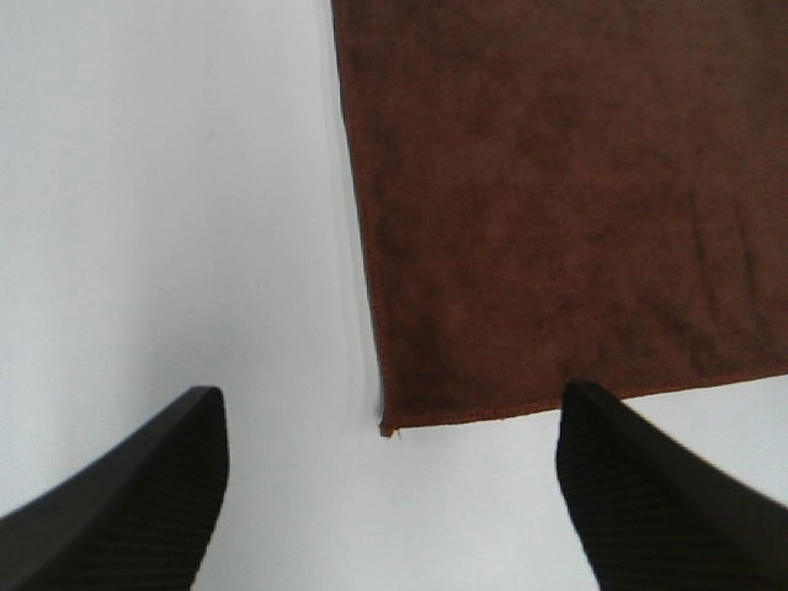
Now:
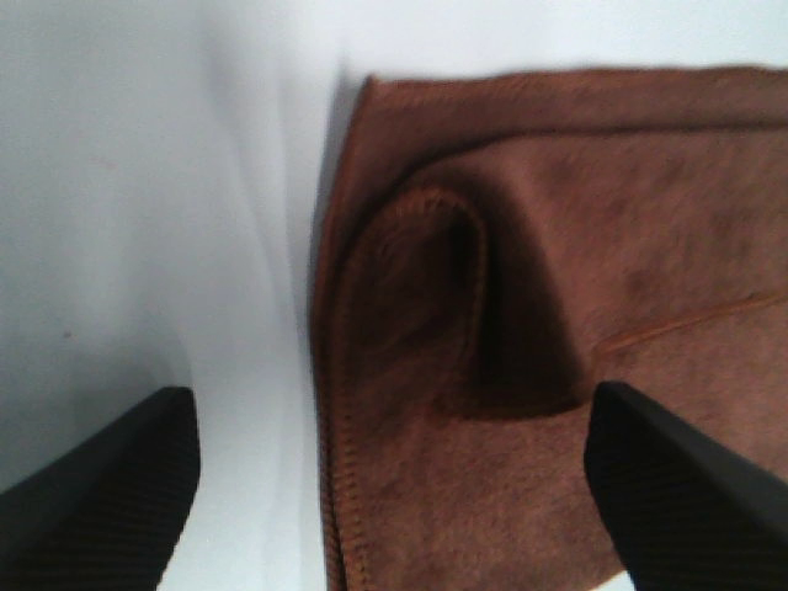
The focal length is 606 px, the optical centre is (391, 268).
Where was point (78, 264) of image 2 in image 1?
[215, 24]
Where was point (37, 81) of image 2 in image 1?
out of view
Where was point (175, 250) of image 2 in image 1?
[255, 26]
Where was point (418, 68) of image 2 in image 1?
out of view
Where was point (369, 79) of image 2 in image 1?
out of view
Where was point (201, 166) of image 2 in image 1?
out of view
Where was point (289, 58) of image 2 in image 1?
out of view
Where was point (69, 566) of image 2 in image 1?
on the gripper
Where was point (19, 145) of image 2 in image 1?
out of view
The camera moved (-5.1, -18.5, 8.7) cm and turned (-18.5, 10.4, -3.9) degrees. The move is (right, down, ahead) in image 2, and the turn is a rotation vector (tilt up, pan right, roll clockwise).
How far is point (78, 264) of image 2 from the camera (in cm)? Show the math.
Match in image 1: (215, 24)
Lens distortion: small
Without the rotation = (215, 24) rotated by (18.5, -10.4, 3.9) degrees = (59, -306)
Parallax in y = -306 - 264 = -570 px
Pixels from centre = -306 - 268 = -574 px
Depth = (focal length * move down - pixels from centre * move ahead) / parallax = (606 * (-18.5) - (-574) * 8.7) / (-570) = (-11211 - (-4993.8)) / (-570) = -6217.2 / (-570) = 10.9 cm
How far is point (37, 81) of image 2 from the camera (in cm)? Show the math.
Match in image 1: out of view, so can't triangulate
Depth ~ 10.6 cm
